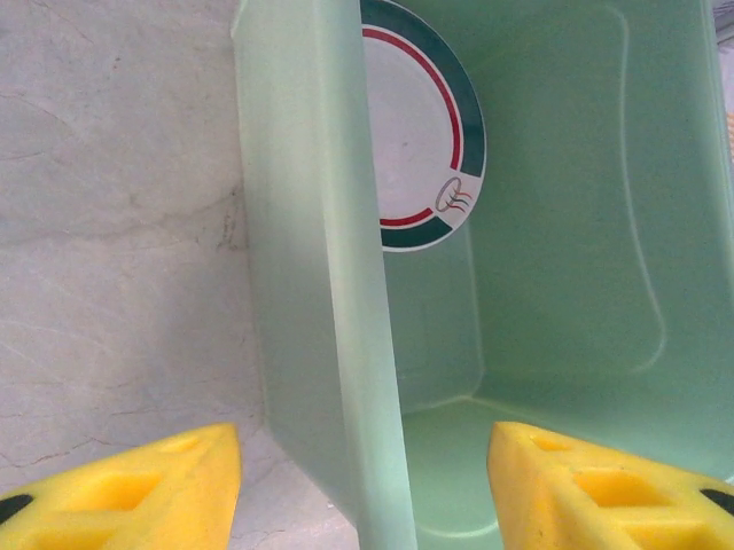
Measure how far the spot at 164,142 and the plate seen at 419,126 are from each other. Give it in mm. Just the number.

182

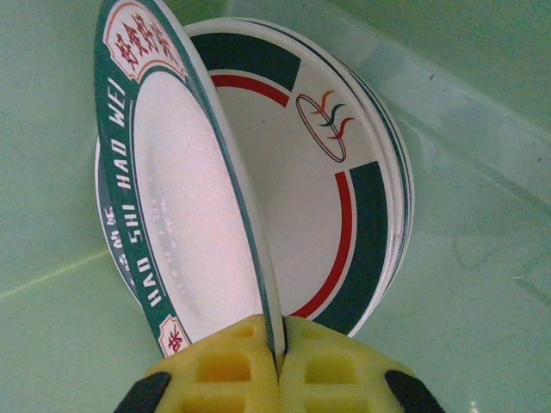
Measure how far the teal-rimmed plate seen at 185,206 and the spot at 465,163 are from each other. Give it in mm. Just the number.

140

